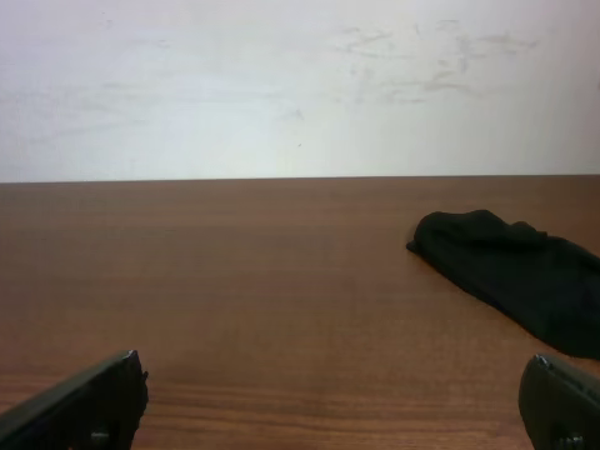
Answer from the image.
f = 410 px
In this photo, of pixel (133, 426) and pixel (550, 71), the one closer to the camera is pixel (133, 426).
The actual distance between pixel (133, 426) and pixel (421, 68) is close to five hundred fifty-two millimetres.
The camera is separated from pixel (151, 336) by three hundred fifty-seven millimetres.
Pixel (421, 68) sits five hundred thirty-seven millimetres from the camera.
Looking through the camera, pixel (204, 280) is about four hundred twenty-one millimetres away.
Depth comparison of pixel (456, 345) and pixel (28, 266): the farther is pixel (28, 266).
